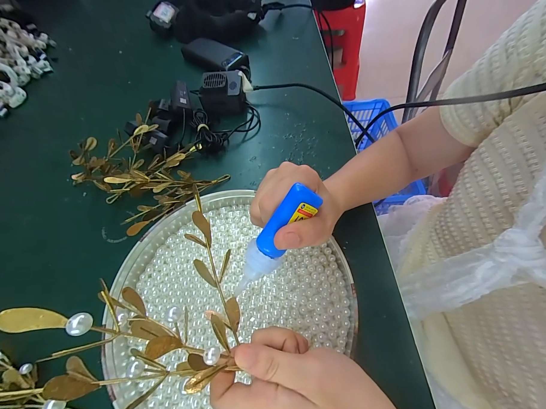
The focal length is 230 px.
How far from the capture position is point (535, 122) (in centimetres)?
18.7

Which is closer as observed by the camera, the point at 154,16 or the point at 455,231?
the point at 455,231

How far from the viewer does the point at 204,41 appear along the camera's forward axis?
549 millimetres

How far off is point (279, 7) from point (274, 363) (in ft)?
2.50

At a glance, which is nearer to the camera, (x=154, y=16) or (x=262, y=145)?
(x=262, y=145)

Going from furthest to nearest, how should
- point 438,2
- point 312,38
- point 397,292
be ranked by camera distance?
point 438,2, point 312,38, point 397,292

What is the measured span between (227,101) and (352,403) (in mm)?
461

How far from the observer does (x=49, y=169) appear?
1.376 feet

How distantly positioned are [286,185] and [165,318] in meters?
0.23

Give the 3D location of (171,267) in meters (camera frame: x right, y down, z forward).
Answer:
(-0.135, 0.084, 0.312)

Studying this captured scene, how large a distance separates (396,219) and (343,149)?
16.5 cm

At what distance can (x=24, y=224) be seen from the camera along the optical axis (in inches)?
14.70

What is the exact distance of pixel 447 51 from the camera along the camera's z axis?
0.92m

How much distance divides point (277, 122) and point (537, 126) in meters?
0.34

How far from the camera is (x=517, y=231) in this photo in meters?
0.19

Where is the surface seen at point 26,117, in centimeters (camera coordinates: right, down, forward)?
(-52.3, -18.6, 49.8)

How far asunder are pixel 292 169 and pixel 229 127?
303mm

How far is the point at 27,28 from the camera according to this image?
0.65m

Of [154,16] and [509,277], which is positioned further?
[154,16]

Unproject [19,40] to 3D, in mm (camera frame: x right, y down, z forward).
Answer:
(-621, -401, 574)

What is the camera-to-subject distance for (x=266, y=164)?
39.8cm

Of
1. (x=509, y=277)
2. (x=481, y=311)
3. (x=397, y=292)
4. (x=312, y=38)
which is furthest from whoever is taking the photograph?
(x=312, y=38)

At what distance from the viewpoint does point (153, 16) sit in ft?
1.88
